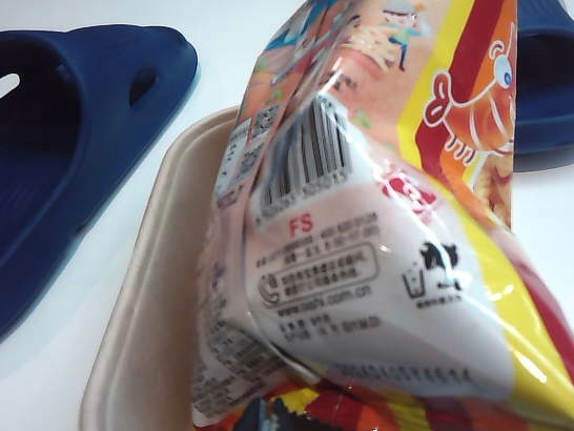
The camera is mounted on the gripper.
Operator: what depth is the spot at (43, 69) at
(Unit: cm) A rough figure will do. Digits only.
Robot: 32
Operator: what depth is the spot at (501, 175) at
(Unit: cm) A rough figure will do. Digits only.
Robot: 14
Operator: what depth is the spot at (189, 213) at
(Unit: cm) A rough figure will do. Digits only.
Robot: 22
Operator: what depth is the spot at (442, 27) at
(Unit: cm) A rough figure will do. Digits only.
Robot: 13
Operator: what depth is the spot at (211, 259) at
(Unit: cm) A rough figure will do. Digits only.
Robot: 14
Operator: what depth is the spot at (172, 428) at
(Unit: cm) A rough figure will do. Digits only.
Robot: 16
